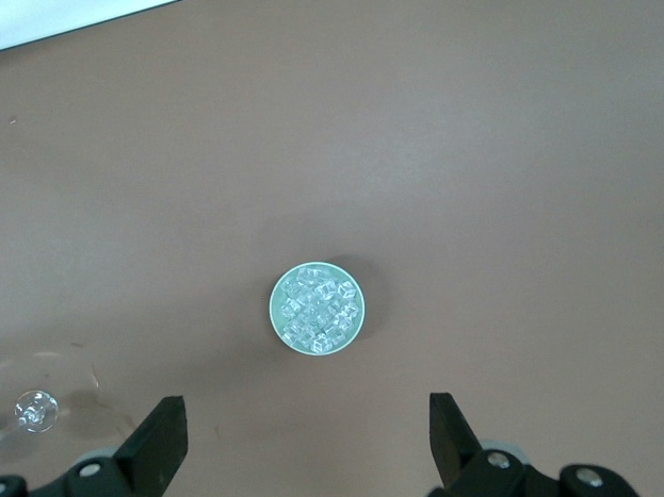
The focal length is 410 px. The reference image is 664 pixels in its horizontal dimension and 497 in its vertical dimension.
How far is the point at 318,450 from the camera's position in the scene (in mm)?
653

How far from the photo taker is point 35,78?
0.615m

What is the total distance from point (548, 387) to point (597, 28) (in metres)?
0.535

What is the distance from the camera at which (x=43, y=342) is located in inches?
25.68

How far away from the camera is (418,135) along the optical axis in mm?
603

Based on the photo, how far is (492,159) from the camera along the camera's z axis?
60.3cm

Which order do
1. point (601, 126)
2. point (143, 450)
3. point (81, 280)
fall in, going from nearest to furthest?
point (143, 450) < point (601, 126) < point (81, 280)

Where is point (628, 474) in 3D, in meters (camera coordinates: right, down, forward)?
(0.468, 0.357, 0.639)

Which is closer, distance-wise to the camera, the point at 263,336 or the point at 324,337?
the point at 324,337

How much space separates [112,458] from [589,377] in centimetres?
70.3

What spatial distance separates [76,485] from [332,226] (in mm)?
534

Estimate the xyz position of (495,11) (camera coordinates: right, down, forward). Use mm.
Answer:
(232, -339, 583)

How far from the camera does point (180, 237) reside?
2.065 feet

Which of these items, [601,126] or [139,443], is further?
[601,126]

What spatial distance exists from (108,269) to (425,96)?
547 mm

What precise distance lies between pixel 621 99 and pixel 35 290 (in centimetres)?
92.9

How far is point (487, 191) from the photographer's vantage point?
60.7 cm

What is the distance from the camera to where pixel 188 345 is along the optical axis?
2.114ft

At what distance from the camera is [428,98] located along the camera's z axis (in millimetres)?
598

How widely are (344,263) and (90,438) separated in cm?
50.5

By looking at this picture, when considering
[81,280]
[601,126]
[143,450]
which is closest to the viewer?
[143,450]

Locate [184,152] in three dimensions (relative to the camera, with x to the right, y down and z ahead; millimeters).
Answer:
(-220, -143, 617)
